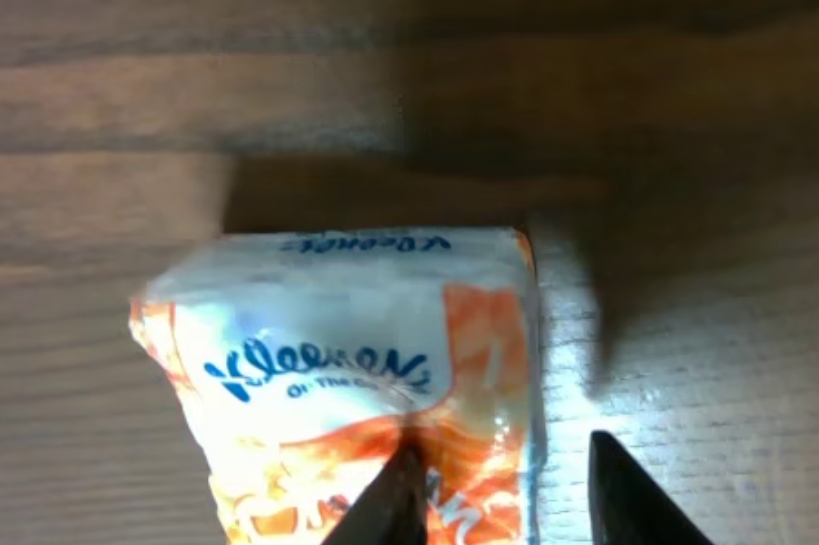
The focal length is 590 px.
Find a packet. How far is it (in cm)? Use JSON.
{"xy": [336, 339], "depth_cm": 7.7}
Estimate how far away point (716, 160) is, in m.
0.086
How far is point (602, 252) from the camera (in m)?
0.094
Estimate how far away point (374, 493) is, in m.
0.074
